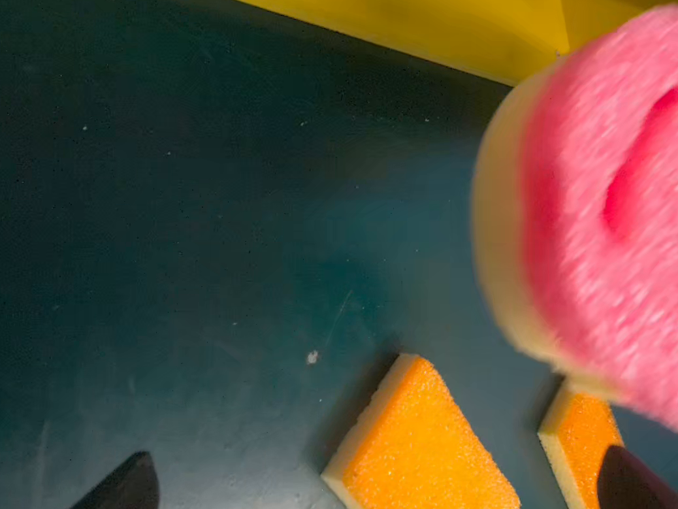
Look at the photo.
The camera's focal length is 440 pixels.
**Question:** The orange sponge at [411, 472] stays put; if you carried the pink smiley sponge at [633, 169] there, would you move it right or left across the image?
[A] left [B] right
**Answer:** A

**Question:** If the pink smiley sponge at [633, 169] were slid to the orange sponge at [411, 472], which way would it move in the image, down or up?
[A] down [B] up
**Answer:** A

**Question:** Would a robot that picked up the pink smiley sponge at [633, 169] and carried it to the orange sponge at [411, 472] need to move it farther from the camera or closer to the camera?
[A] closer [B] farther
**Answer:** B

